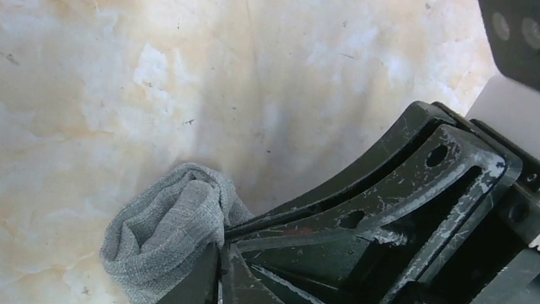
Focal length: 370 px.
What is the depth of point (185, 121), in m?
0.171
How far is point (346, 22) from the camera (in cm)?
19.7
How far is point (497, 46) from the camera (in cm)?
13.2
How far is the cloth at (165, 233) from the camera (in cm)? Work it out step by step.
True size ~ 6.6 cm
Edge pixels: (112, 278), (229, 179)
Apparent size = sqrt((229 - 112)**2 + (278 - 179)**2) = 153 px
Distance from the camera = focal length * true size / apparent size = 370 * 6.6 / 153 = 16.0 cm
